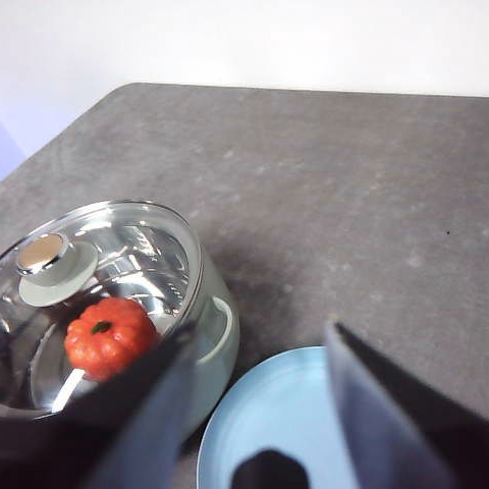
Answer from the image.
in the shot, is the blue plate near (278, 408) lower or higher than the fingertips In the shot, the blue plate near (278, 408) appears lower than the fingertips.
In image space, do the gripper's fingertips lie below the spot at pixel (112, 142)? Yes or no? Yes.
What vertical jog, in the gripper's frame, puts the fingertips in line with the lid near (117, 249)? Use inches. The TCP, moving up or down in the end effector's frame to center on the lid near (117, 249), needs to go 4.4 in down.
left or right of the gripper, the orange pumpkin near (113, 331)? Going by the photo, left.
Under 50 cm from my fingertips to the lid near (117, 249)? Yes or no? Yes
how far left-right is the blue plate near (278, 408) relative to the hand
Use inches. For the blue plate near (278, 408): 0.6 in to the right.
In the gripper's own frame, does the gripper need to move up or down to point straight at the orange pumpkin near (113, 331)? In the gripper frame, pointing straight at the orange pumpkin near (113, 331) requires the gripper to move down.
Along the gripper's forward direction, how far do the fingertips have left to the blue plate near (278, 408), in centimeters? Approximately 23.2 cm.
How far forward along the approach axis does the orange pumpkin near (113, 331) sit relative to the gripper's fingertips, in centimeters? 23.7 cm along the approach axis.
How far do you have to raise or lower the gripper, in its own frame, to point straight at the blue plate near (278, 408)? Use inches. The up/down move of the end effector in its own frame that lines it up with the blue plate near (278, 408) is 9.0 in down.
